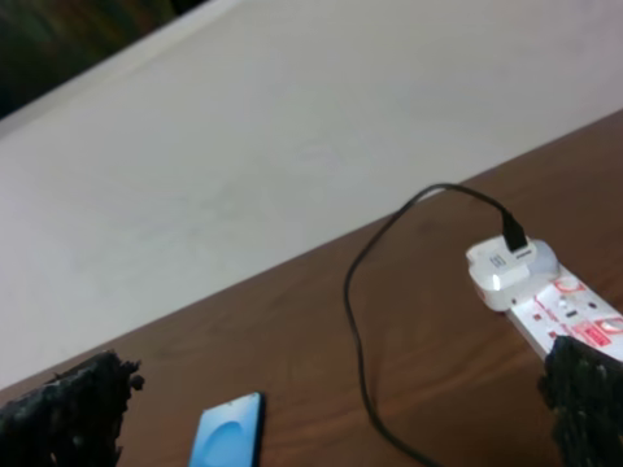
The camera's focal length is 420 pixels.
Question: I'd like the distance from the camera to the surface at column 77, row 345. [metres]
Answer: The camera is 0.728 m from the surface at column 77, row 345.

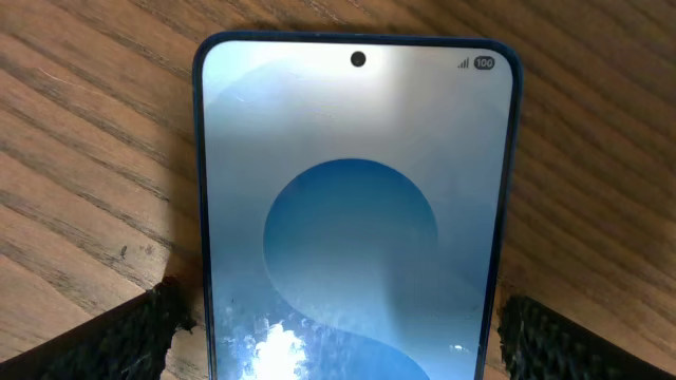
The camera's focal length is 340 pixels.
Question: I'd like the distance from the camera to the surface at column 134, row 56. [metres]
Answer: The camera is 0.083 m from the surface at column 134, row 56.

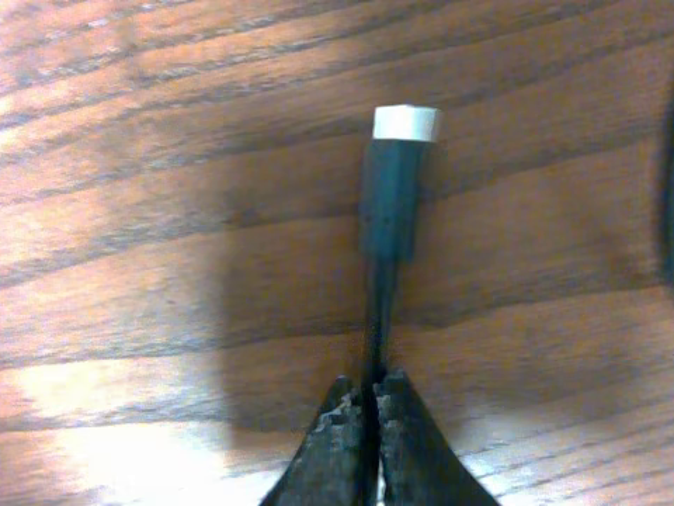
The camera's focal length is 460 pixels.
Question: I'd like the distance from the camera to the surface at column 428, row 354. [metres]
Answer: The camera is 0.093 m from the surface at column 428, row 354.

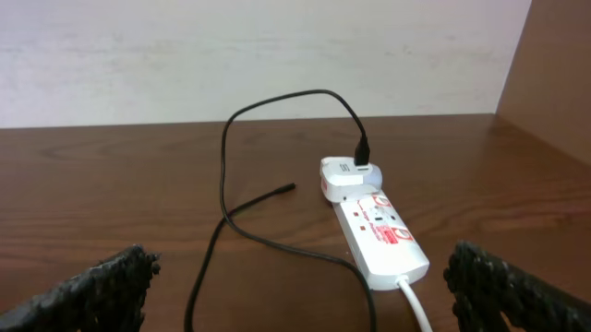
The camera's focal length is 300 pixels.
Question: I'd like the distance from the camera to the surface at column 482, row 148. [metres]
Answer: The camera is 0.498 m from the surface at column 482, row 148.

